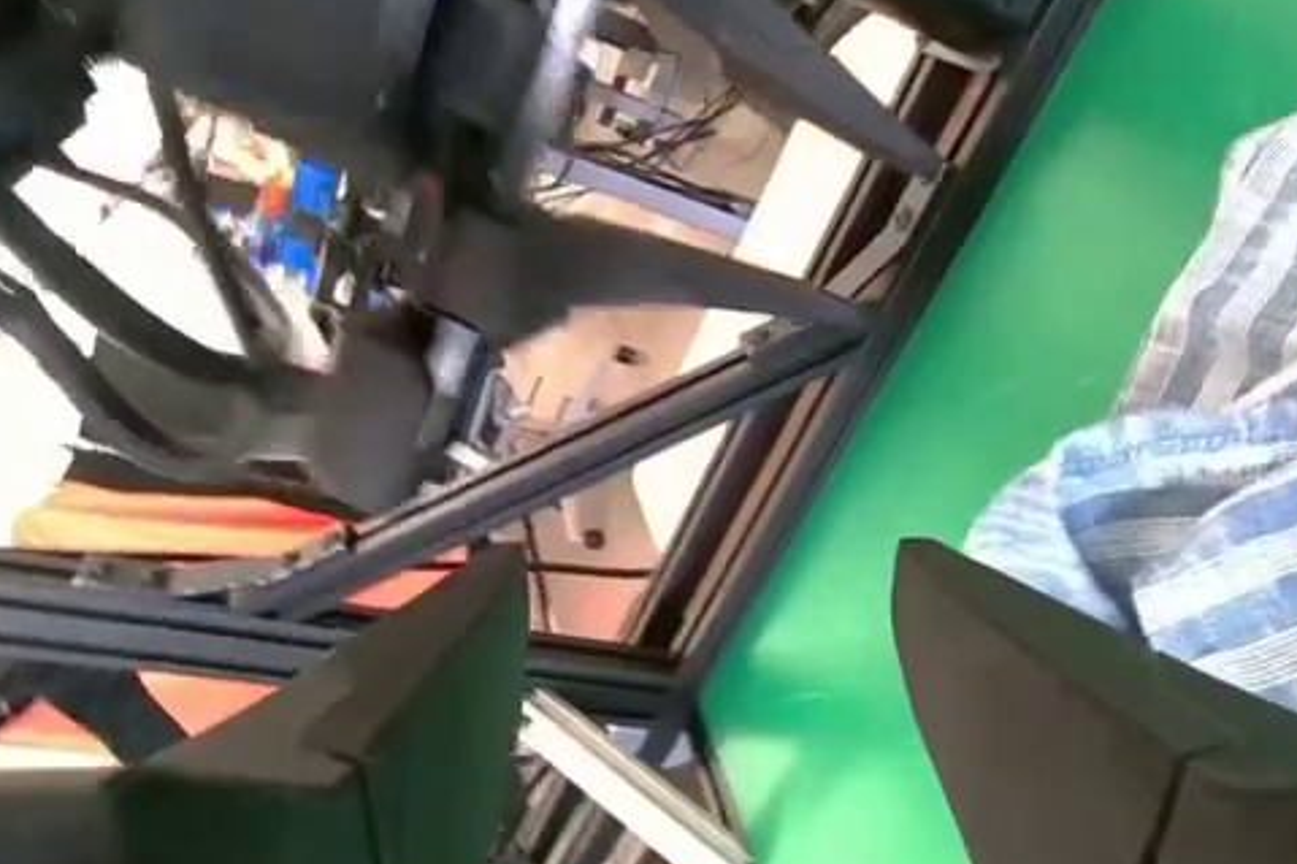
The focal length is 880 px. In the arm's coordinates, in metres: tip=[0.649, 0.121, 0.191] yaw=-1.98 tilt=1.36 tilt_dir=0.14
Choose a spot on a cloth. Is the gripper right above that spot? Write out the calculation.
Cloth: at (1263, 521)
Going straight down, the gripper lands: right of the image
Error right in the image ≈ -0.005 m
Error up in the image ≈ 0.040 m
Image right, in the arm's axes = (cos(yaw), sin(yaw)) = (cos(-1.98), sin(-1.98)) = (-0.398, -0.917)
Image up, in the arm's axes = (-sin(yaw), cos(yaw)) = (0.917, -0.398)
Move = error right · image right + error up · image up = -0.005 · (-0.398, -0.917) + 0.040 · (0.917, -0.398) = (0.039, -0.011) m
New position = tip + move = (0.649, 0.121) + (0.039, -0.011) = (0.688, 0.110) m
Length of the move = √(0.039² + (-0.011)²) = 0.041 m
Lined up (within 0.02 m)? 0.041 ≥ 0.02, so no
